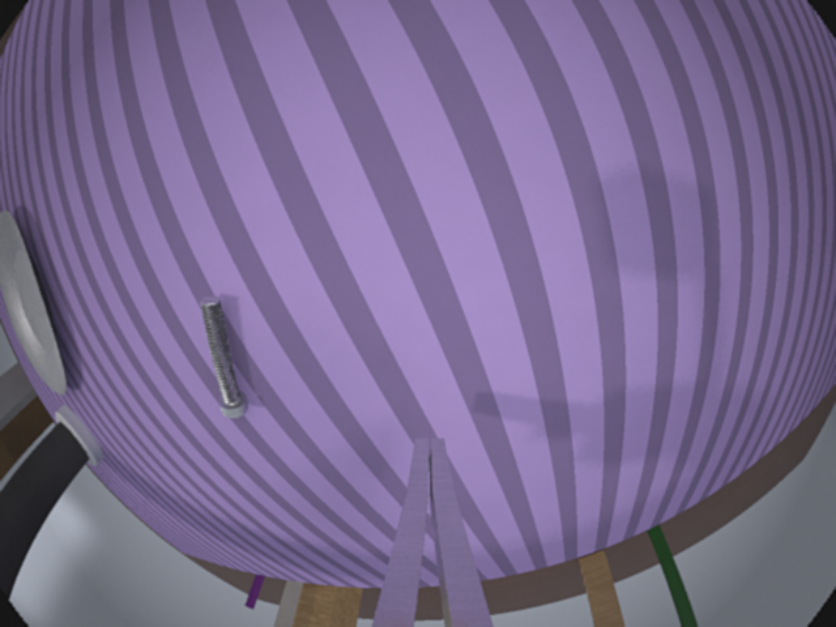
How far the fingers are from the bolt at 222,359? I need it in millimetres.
approximately 97 millimetres
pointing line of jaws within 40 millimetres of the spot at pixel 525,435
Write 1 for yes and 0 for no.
0
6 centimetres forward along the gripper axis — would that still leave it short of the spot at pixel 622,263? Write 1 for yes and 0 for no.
0
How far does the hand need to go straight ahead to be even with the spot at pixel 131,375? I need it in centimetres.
approximately 4.1 centimetres
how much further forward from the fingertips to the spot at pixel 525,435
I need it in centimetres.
approximately 3.1 centimetres
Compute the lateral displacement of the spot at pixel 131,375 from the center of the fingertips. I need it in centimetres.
20.5 centimetres to the left
